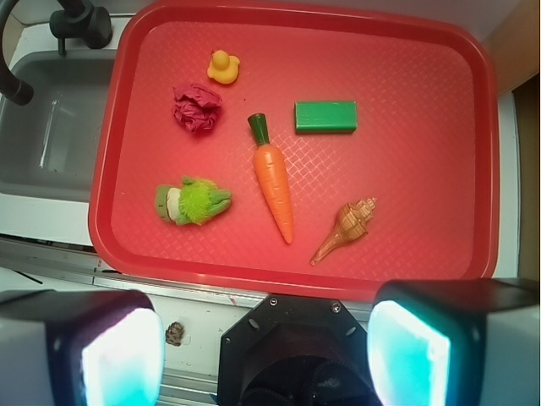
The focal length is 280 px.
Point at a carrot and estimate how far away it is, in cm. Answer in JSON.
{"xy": [275, 181], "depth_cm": 27.5}
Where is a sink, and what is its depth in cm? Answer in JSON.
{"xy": [51, 127], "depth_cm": 33.0}
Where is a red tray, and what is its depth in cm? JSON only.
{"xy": [483, 168], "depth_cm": 28.5}
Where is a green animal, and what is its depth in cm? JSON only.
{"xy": [190, 202], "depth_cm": 26.3}
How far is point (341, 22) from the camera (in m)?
0.300
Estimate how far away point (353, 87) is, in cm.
30.0
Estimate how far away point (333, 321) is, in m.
0.262
